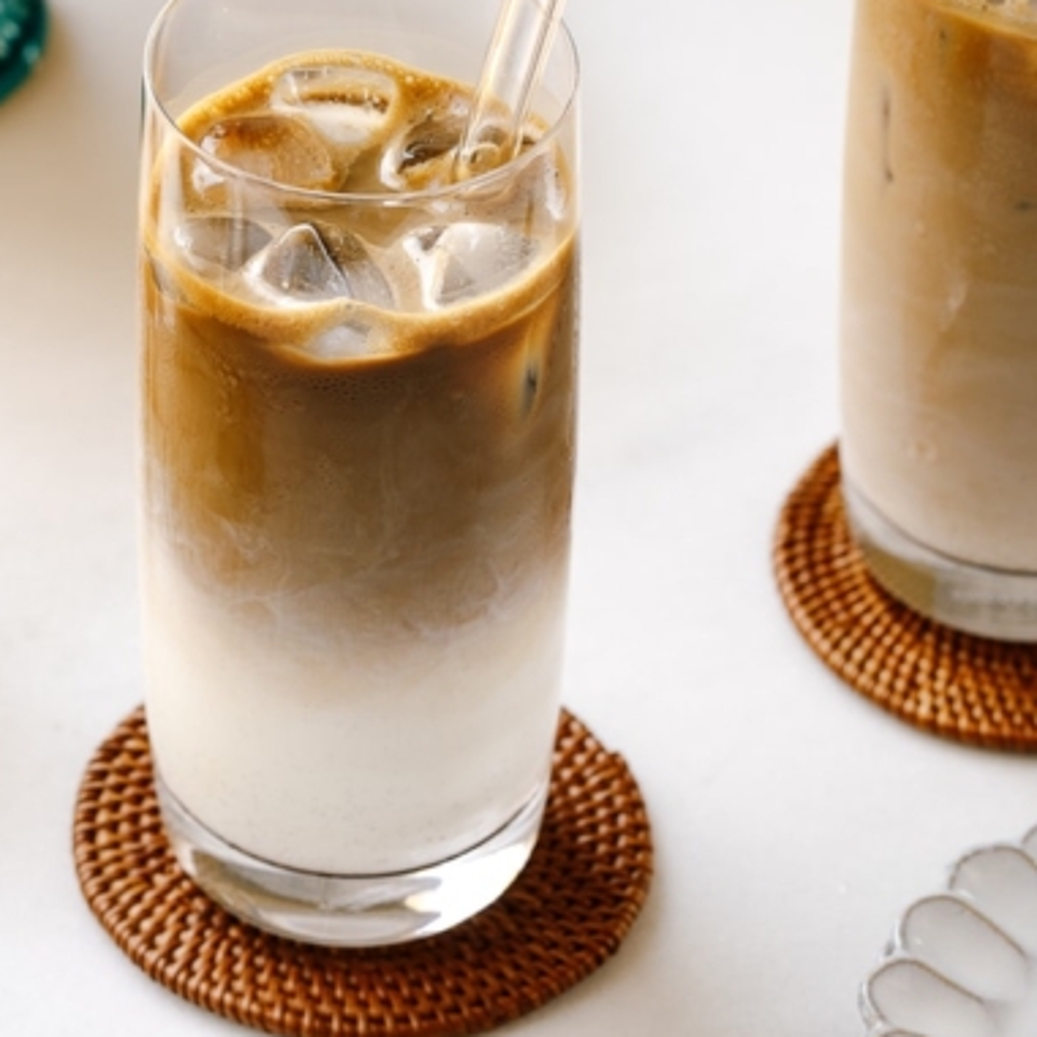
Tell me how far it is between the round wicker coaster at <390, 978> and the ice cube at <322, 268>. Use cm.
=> I get 13.8 centimetres.
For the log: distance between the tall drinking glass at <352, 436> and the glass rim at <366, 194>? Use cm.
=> The distance is about 3.7 centimetres.
